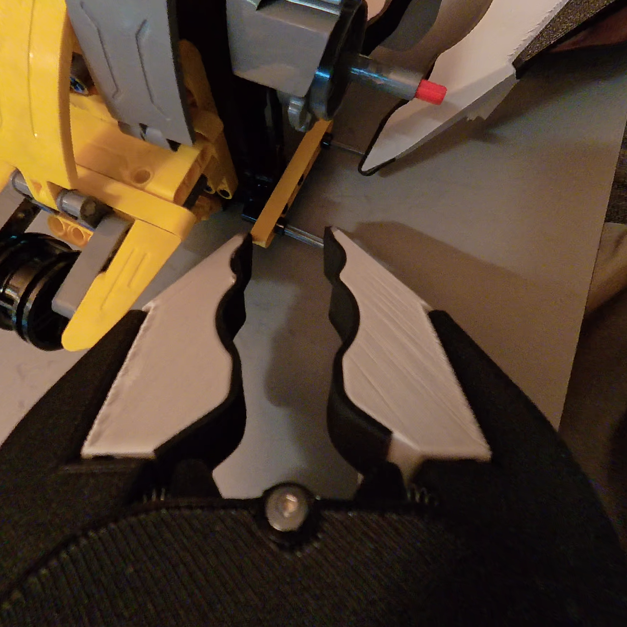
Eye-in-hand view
More than 330 mm between the camera and the thin yellow beam located at (296,176)?
No.
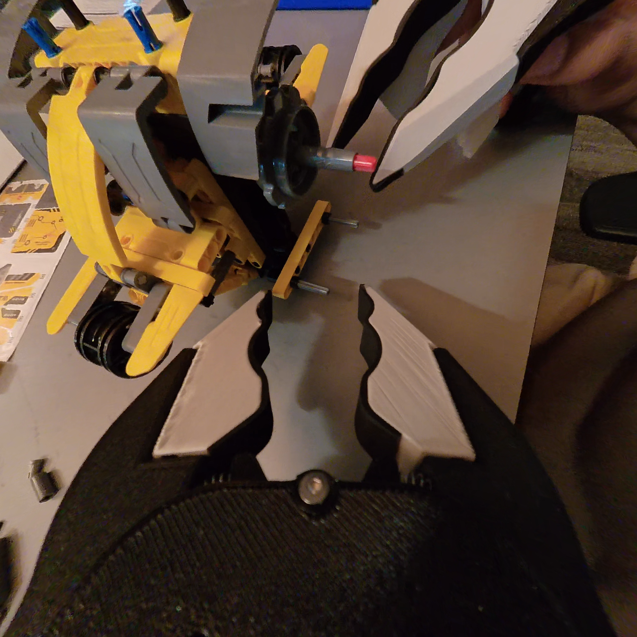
More than 200 mm between the camera and the black gear located at (293,148)?
No.
